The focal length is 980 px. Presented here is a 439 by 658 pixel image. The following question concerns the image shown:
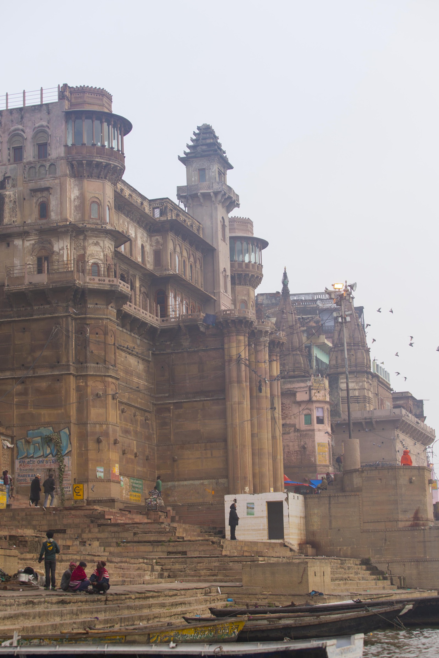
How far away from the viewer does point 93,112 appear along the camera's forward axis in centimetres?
4747

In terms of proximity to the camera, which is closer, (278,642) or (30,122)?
(278,642)

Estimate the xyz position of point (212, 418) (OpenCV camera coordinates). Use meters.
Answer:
(-0.35, 4.69, 51.25)

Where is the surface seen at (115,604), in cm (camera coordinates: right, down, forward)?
(-222, 588, 2089)

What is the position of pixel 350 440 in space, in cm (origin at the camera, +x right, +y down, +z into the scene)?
(612, 522, 4578)

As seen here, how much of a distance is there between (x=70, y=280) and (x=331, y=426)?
117ft

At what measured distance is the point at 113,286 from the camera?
45.6 m

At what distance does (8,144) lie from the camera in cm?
4872

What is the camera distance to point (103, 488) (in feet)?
144

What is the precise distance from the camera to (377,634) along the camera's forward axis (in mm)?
26828

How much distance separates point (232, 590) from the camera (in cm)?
2595

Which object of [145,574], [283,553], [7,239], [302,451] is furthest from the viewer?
[302,451]

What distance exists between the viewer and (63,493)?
43250 mm

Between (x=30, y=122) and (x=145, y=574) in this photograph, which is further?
(x=30, y=122)

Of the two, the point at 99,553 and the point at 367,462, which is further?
the point at 367,462

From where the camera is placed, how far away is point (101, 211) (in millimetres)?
47469

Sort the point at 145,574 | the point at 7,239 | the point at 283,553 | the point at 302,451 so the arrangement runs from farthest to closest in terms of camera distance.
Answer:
the point at 302,451
the point at 7,239
the point at 283,553
the point at 145,574

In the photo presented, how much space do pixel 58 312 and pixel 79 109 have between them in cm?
1019

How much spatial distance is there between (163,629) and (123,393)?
30353 millimetres

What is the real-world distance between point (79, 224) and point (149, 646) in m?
31.7

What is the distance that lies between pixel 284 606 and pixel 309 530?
66.8ft

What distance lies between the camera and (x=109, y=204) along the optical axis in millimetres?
47938

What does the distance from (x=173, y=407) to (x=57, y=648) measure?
35646 mm
